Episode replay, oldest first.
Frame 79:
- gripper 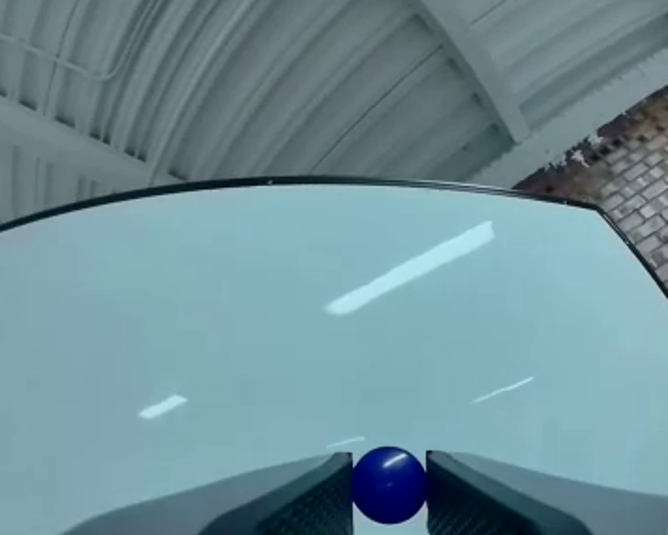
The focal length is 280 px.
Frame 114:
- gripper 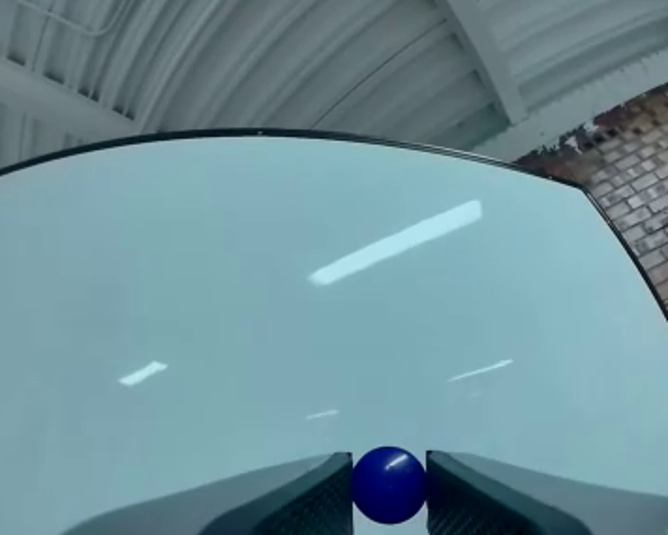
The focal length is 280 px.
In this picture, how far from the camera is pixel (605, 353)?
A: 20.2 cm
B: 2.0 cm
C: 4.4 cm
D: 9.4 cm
A
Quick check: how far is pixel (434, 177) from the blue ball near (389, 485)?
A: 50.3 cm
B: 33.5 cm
B
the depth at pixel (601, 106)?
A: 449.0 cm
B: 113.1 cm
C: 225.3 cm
B
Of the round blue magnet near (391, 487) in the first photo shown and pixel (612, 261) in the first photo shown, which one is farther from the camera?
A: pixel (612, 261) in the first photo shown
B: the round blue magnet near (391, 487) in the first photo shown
A
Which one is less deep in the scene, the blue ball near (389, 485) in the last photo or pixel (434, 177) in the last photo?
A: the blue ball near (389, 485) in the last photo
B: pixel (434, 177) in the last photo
A
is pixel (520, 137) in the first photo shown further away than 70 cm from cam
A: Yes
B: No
A
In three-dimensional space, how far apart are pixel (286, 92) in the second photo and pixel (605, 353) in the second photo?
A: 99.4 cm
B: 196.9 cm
B
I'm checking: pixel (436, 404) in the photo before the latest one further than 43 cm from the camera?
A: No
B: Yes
A
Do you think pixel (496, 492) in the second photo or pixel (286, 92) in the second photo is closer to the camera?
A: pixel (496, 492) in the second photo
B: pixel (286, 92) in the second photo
A
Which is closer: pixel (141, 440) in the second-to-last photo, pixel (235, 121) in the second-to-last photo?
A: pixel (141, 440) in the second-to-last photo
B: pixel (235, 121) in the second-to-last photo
A
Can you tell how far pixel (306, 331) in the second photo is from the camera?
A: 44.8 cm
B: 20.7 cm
B
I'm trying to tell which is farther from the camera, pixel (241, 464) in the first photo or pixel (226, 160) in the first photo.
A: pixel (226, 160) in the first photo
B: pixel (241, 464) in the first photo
A
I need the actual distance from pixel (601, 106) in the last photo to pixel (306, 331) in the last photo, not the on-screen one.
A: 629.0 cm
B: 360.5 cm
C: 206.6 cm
C
